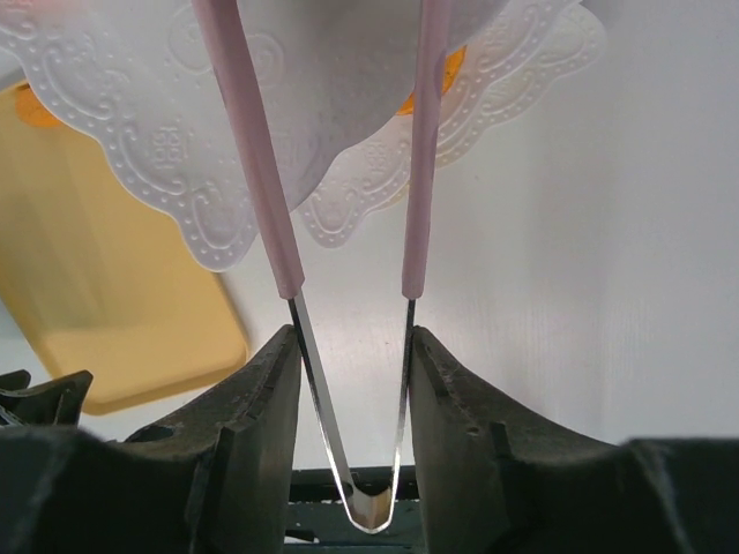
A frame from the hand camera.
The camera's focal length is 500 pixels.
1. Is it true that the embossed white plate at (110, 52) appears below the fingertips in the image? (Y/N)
N.
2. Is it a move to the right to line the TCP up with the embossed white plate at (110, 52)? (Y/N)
N.
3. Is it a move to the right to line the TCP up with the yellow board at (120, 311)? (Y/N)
N.
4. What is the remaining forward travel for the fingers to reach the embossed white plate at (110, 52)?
0.068 metres.
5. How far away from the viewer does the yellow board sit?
0.480 metres.
